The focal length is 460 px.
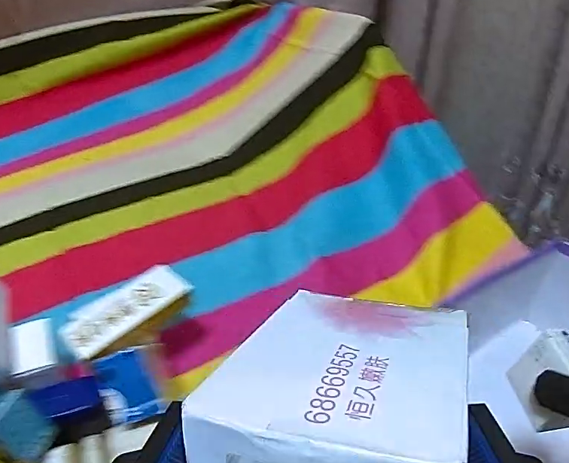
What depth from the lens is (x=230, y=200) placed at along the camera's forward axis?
44.2 centimetres

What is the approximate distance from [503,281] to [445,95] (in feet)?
1.927

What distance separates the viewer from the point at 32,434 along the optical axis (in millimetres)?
183

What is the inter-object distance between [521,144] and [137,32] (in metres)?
0.897

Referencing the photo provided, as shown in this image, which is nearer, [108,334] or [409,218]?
[108,334]

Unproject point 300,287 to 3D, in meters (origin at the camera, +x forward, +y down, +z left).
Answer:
(0.340, 0.042, -0.012)

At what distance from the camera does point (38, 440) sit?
0.603 feet

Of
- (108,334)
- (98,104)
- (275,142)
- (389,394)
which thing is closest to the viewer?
(389,394)

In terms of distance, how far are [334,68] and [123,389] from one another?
1.437 ft

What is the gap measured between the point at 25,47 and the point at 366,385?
702mm

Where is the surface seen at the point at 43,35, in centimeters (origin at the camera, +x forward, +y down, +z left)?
(58.7, -30.2, 36.5)

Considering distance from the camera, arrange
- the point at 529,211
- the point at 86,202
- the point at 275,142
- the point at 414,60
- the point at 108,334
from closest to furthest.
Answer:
the point at 108,334
the point at 86,202
the point at 275,142
the point at 414,60
the point at 529,211

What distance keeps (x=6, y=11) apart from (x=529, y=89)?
1.061 meters

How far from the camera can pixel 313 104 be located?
0.508 meters

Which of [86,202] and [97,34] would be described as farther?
[97,34]

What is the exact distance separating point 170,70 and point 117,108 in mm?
106

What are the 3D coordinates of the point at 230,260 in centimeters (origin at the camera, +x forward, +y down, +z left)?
(36.8, 2.2, 4.3)

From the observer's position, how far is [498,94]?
935mm

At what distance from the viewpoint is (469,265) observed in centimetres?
36.4

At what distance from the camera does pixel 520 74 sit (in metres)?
0.934

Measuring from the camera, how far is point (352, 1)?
0.622m

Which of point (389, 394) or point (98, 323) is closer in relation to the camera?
point (389, 394)

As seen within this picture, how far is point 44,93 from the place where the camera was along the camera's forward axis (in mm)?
604
